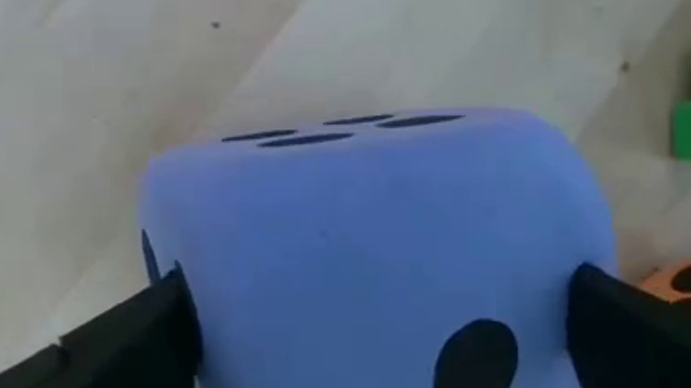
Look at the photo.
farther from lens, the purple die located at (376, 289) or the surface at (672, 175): the surface at (672, 175)
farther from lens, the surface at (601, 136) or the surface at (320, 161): the surface at (601, 136)
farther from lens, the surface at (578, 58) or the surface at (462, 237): the surface at (578, 58)
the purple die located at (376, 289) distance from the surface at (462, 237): 1.6 cm
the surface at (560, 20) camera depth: 15.8 cm
